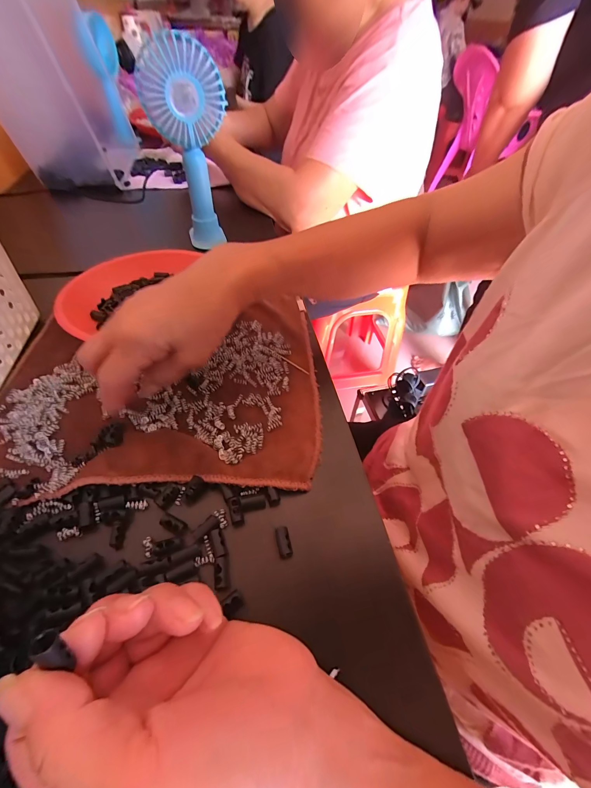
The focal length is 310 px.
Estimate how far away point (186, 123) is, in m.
0.41
